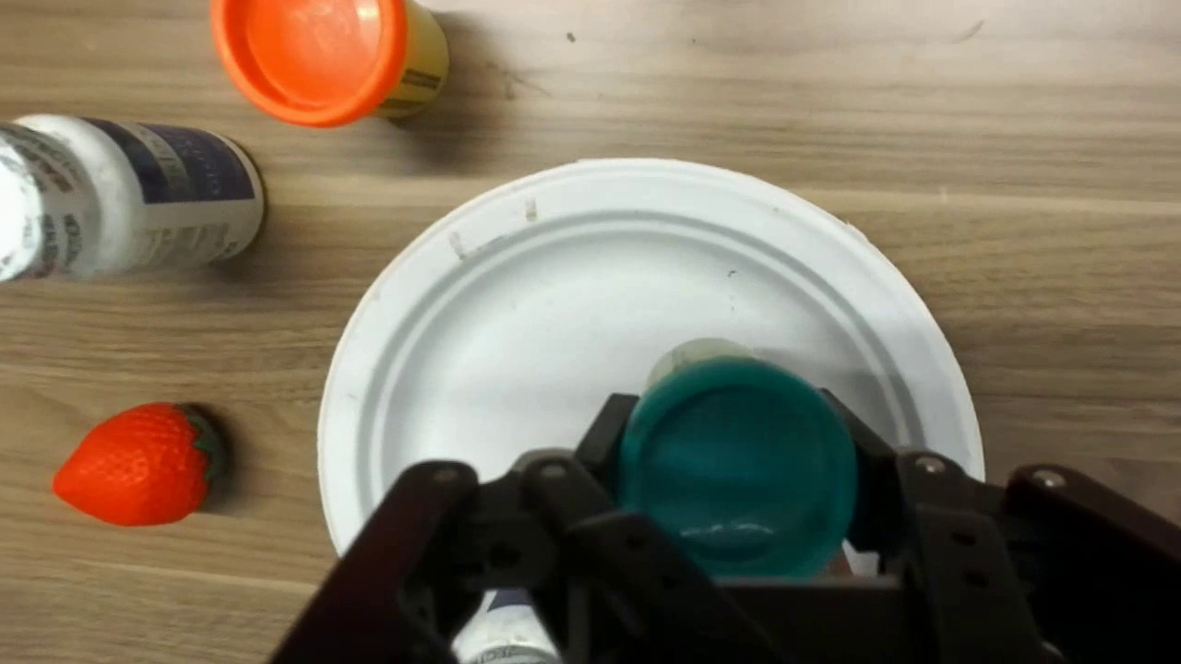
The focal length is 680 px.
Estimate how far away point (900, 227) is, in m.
0.210
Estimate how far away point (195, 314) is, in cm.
25.7
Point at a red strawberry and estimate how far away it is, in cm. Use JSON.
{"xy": [134, 466], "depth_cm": 23.0}
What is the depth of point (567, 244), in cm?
21.7
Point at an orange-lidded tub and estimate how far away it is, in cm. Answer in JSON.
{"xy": [309, 50], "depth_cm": 17.7}
